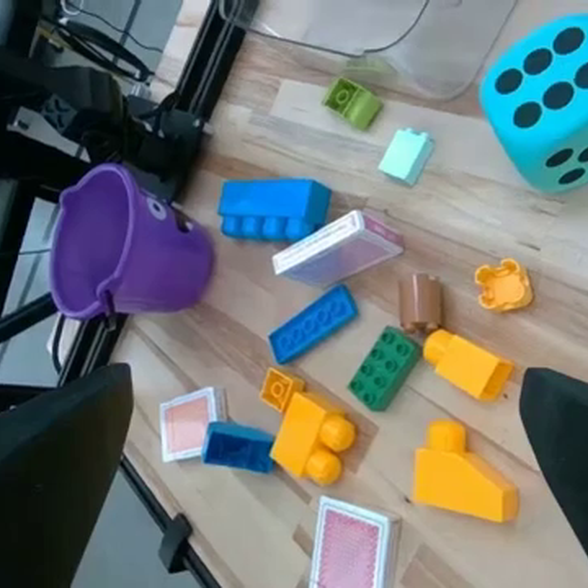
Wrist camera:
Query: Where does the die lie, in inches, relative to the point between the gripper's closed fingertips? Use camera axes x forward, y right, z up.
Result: [8.0, 6.3, 5.3]
